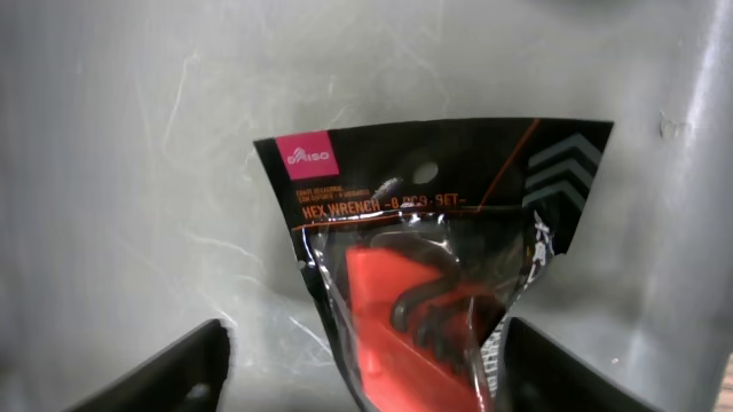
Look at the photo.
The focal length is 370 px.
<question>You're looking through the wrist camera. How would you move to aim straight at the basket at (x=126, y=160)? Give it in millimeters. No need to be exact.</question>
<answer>Left by 73 millimetres / up by 35 millimetres</answer>
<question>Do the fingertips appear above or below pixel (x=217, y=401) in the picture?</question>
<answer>Above</answer>
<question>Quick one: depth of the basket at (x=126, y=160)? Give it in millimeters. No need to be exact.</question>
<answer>Roughly 114 millimetres</answer>
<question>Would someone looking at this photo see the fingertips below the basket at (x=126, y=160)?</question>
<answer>Yes</answer>
